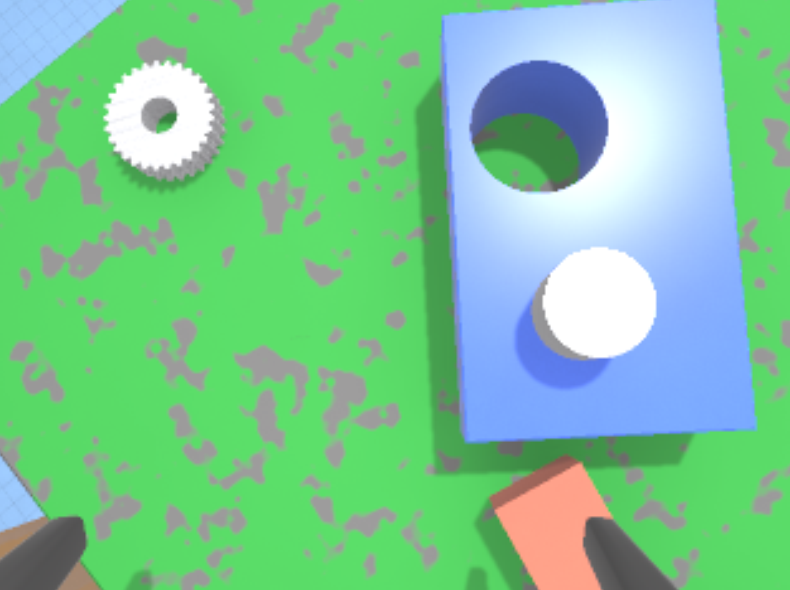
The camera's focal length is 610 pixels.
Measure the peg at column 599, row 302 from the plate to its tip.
1.8 centimeters
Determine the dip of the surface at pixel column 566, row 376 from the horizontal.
0°
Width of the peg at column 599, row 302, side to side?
2.5 centimeters
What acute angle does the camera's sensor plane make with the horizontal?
9°
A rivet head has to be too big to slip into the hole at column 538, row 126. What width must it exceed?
3.5 centimeters
